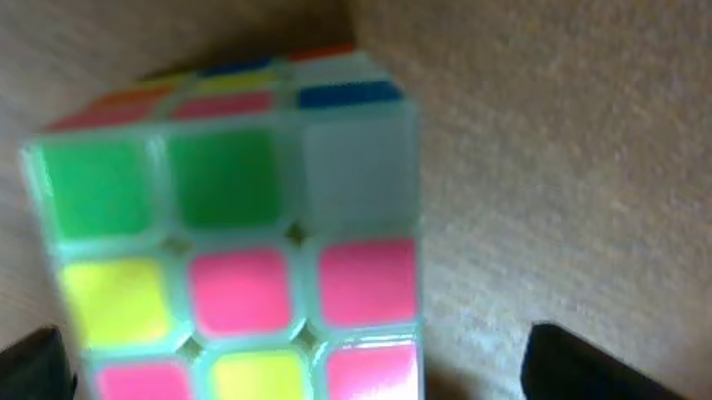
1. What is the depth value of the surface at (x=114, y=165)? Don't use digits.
Three inches
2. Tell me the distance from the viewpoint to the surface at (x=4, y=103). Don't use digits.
Five inches
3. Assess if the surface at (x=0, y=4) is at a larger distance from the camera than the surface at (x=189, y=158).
Yes
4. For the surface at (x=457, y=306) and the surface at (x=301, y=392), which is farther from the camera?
The surface at (x=457, y=306)
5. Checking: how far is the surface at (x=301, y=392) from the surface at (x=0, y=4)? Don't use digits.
Four inches
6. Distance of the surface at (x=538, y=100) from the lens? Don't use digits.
Five inches
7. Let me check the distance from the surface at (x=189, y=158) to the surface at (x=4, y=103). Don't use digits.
Three inches
